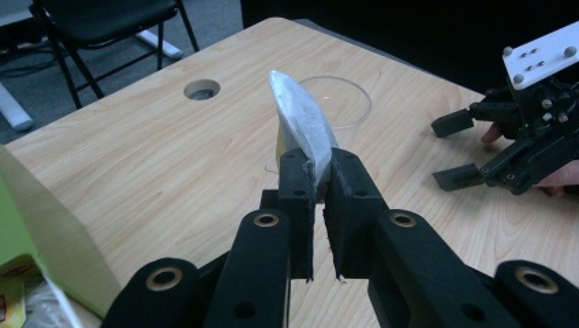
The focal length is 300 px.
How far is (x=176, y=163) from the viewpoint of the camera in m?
0.322

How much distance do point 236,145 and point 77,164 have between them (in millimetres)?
173

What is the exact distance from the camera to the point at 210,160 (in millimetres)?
325

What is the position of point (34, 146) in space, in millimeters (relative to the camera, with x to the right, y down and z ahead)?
(-292, -20, 336)

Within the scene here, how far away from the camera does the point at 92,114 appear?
0.374 metres

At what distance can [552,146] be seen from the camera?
0.773 ft

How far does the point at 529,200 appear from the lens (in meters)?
0.298

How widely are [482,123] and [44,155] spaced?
52.4 cm

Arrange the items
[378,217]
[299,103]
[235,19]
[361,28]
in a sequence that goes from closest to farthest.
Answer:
[378,217], [299,103], [361,28], [235,19]

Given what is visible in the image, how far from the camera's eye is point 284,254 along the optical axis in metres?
0.061

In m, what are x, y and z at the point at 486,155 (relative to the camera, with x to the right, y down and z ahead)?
(0.227, -0.011, 0.339)

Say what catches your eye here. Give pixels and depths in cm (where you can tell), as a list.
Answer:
- clear glass (348, 103)
- small silvery packet (302, 122): 11.3 cm

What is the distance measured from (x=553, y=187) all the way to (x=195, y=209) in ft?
1.147

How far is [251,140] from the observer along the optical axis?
0.348m

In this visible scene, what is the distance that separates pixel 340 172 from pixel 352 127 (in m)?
0.150

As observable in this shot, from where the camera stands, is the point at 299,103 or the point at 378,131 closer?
the point at 299,103

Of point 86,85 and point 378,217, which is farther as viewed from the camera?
point 86,85

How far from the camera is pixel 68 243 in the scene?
177 mm
